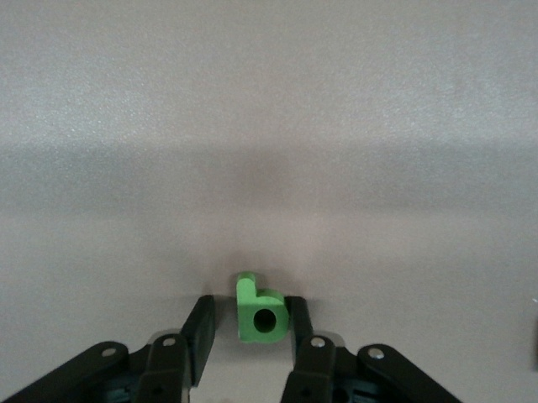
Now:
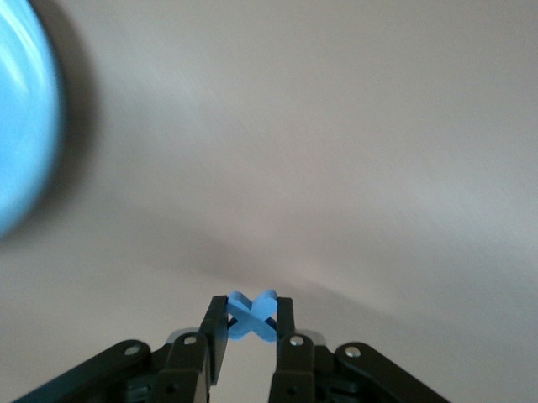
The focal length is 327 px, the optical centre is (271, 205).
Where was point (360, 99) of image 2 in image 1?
out of view
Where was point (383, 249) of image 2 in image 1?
out of view
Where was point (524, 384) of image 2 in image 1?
[273, 103]
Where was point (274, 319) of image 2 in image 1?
on the gripper
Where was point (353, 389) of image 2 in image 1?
on the gripper
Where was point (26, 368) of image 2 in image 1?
out of view
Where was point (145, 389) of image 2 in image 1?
on the gripper
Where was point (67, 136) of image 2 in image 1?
out of view
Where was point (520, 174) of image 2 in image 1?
out of view
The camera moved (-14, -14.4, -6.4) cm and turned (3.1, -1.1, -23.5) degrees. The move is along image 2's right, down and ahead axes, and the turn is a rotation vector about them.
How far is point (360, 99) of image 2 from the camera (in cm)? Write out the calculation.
Match in image 1: out of view, so can't triangulate
Depth ≈ 19.4 cm
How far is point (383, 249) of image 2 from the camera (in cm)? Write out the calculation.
Match in image 1: out of view, so can't triangulate
Depth ≈ 20.3 cm
